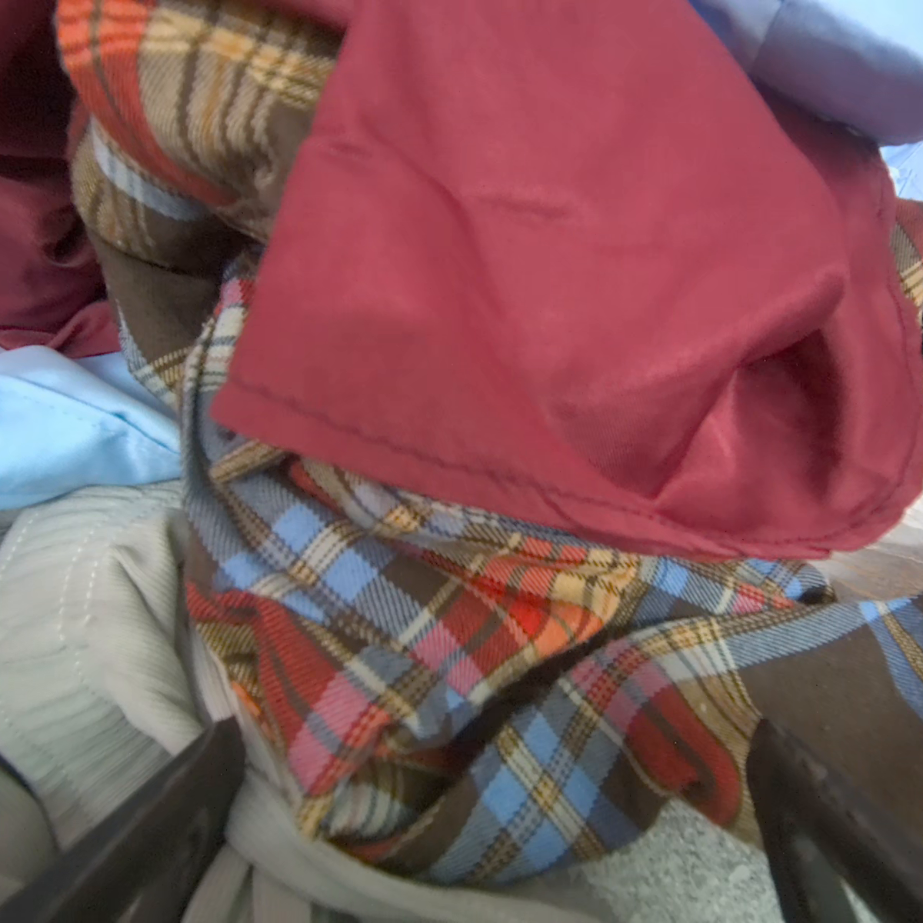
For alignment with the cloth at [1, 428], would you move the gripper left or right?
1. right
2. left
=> 2
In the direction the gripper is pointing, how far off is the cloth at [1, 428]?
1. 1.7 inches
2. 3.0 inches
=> 1
